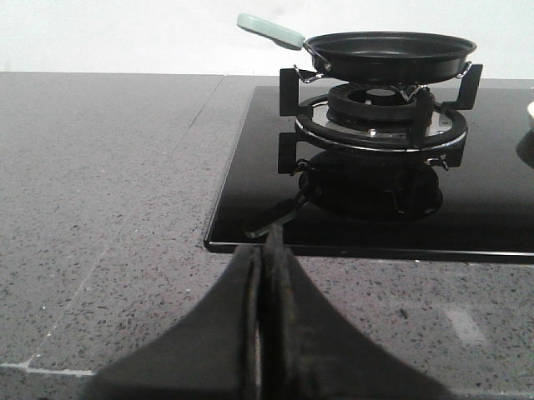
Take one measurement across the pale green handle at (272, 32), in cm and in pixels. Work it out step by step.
True size: about 6.4 cm
Opposite edges: (237, 18), (302, 44)
Apparent size = sqrt((302 - 237)^2 + (44 - 18)^2) = 70 px
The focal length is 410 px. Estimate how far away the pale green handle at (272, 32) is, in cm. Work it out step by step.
Distance = focal length * true size / apparent size = 410 * 6.4 / 70 = 37.5 cm
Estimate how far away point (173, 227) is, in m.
0.27
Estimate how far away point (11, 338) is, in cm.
18.9
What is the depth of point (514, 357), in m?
0.18
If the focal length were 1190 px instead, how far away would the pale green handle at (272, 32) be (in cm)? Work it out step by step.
Distance = focal length * true size / apparent size = 1190 * 6.4 / 70 = 108.8 cm
